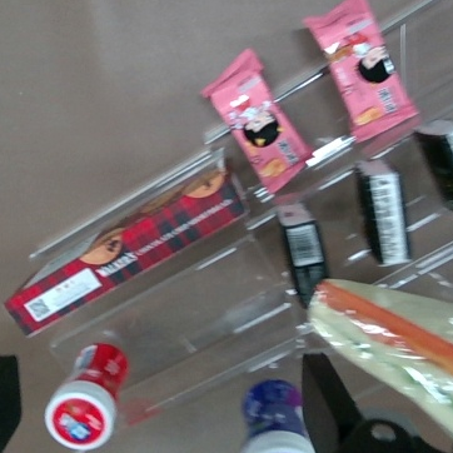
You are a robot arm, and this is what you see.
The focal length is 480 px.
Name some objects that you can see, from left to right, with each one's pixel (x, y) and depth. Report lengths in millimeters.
red bottle white cap: [80, 414], 389 mm
red plaid cookie box: [189, 213], 409 mm
pink snack packet: [240, 95], 430 mm
small black box: [302, 240], 374 mm
small black box: [381, 197], 364 mm

